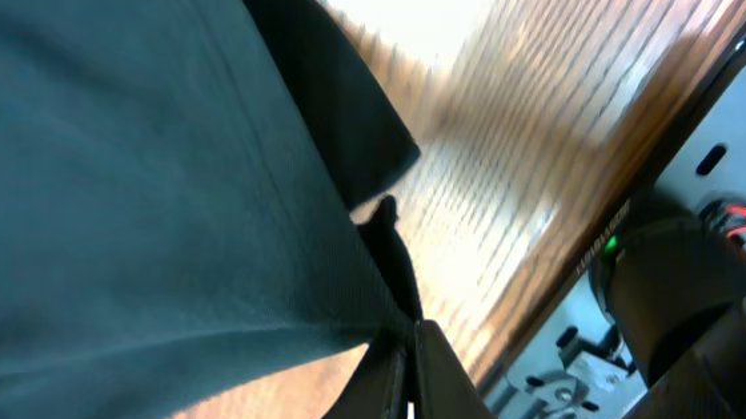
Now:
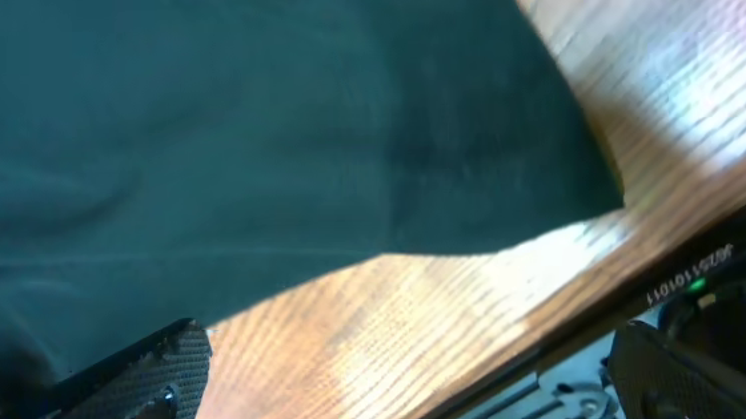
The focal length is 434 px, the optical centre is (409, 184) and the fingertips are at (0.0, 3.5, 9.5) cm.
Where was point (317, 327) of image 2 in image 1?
[303, 373]
